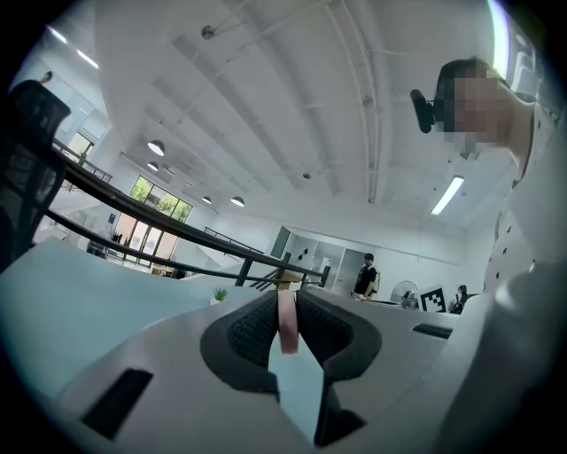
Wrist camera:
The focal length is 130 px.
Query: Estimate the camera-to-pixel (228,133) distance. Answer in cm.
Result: The z-distance from the camera to pixel (228,133) is 338 centimetres.
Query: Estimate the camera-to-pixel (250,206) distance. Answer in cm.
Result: The z-distance from the camera to pixel (250,206) is 636 centimetres.
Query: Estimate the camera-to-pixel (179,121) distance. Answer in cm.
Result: The z-distance from the camera to pixel (179,121) is 283 centimetres.
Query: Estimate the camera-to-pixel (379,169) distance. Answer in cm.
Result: The z-distance from the camera to pixel (379,169) is 238 centimetres.
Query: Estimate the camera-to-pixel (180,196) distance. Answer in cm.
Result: The z-distance from the camera to pixel (180,196) is 572 centimetres.
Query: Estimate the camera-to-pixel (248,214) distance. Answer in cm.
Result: The z-distance from the camera to pixel (248,214) is 621 centimetres.
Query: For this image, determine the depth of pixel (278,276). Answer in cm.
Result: The depth of pixel (278,276) is 388 centimetres.
